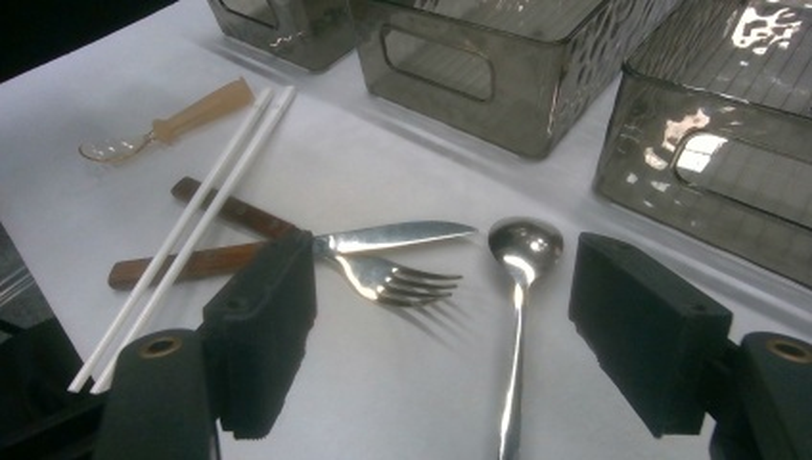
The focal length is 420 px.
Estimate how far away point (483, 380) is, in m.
0.18
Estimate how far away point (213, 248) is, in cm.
24.5
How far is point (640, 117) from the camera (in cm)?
18.3
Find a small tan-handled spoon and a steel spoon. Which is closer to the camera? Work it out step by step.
Small tan-handled spoon: at (112, 150), depth ≈ 30.8 cm
Steel spoon: at (525, 242), depth ≈ 21.4 cm
Compare the depths: 21.4 < 30.8
Closer: steel spoon
